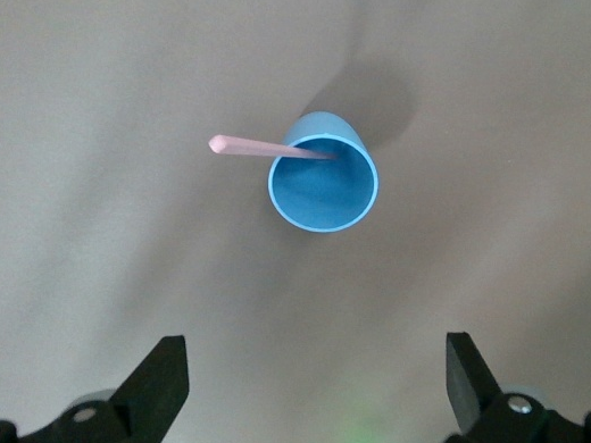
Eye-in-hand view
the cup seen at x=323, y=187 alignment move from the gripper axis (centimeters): 0.8 to the left, 2.6 up
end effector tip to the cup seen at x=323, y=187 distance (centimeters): 22.5
